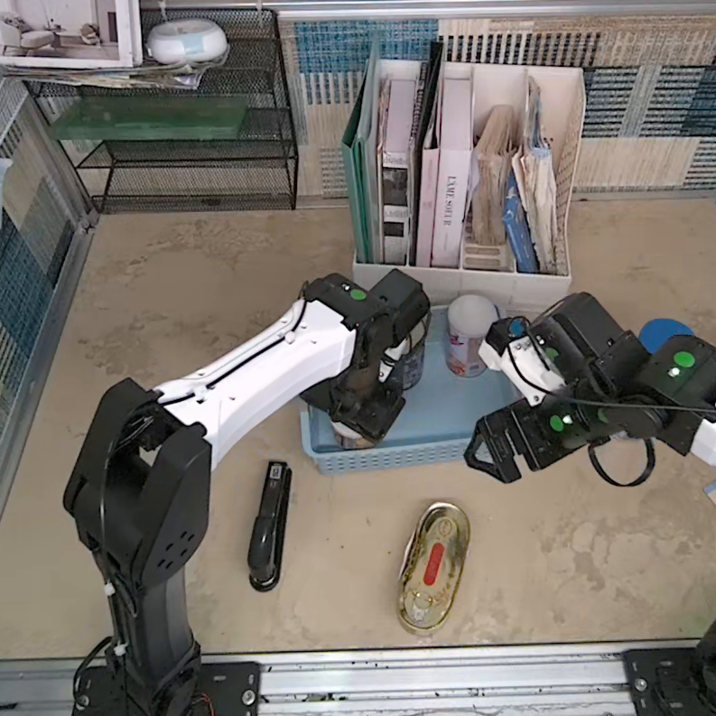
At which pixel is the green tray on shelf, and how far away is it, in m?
(176, 118), 1.041 m
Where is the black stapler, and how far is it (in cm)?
(266, 545), 81.6 cm
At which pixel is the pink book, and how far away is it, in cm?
(445, 191), 97.7 cm
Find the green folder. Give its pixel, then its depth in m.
(360, 144), 0.867 m
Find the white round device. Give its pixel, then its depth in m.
(181, 41), 0.869 m
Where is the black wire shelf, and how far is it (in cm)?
(203, 118), 104.8 cm
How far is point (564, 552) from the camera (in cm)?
85.4
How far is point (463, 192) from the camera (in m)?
0.98
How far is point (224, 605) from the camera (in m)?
0.82
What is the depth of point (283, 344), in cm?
57.2
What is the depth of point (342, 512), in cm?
88.8
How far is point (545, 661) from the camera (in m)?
0.79
